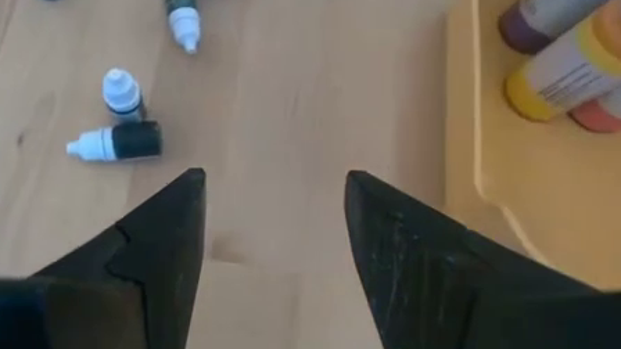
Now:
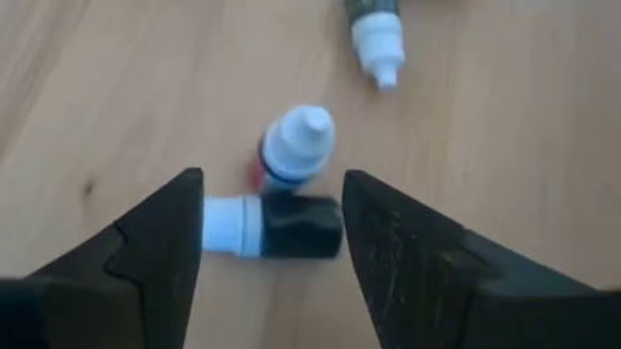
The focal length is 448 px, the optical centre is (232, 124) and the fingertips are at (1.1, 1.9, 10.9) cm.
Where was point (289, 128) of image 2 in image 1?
[107, 83]
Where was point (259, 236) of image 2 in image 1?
[112, 147]
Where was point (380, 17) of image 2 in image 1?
[181, 10]
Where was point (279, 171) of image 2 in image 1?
[114, 108]
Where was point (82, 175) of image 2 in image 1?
[15, 133]
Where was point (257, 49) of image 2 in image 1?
[114, 41]
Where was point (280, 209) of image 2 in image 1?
[123, 132]
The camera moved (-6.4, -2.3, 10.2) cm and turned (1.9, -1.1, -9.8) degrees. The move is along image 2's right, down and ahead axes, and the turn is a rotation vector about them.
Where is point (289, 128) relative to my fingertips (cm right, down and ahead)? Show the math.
Match in image 1: (107, 83)
Lens distortion: small
Without the rotation = (107, 83) rotated by (-1.9, 1.1, 9.8) degrees = (124, 78)
Disparity in x = 124 − 289 = -165 px
Pixels from centre = 124 − 232 = -108 px
Depth = (focal length × move right − pixels from centre × move ahead) ÷ disparity = (448 × (-6.4) − (-108) × 10.2) ÷ (-165) = (-2867.2 − (-1101.6)) ÷ (-165) = -1765.6 ÷ (-165) = 10.7 cm
Right of the camera = (x − centre x) × depth ÷ focal length = (289 − 232) × 10.7 ÷ 448 = 1.4 cm
Down from the camera = (y − centre y) × depth ÷ focal length = (128 − 124) × 10.7 ÷ 448 = 0.1 cm
Offset = (right, down, depth) − fingertips = (1.4, 0.1, 10.7) − (1.1, 1.9, 10.9) = (0.3, -1.8, -0.2) cm
Would closing now pinch that exact spot? maybe
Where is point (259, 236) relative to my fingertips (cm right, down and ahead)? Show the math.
Match in image 1: (112, 147)
Lens distortion: small
Without the rotation = (112, 147) rotated by (-1.9, 1.1, 9.8) degrees = (118, 142)
Disparity in x = 118 − 259 = -141 px
Pixels from centre = 118 − 232 = -114 px
Depth = (focal length × move right − pixels from centre × move ahead) ÷ disparity = (448 × (-6.4) − (-114) × 10.2) ÷ (-141) = (-2867.2 − (-1162.8)) ÷ (-141) = -1704.4 ÷ (-141) = 12.1 cm
Right of the camera = (x − centre x) × depth ÷ focal length = (259 − 232) × 12.1 ÷ 448 = 0.7 cm
Down from the camera = (y − centre y) × depth ÷ focal length = (236 − 124) × 12.1 ÷ 448 = 3.0 cm
Offset = (right, down, depth) − fingertips = (0.7, 3.0, 12.1) − (1.1, 1.9, 10.9) = (-0.4, 1.1, 1.2) cm
Would closing now pinch that exact spot? maybe
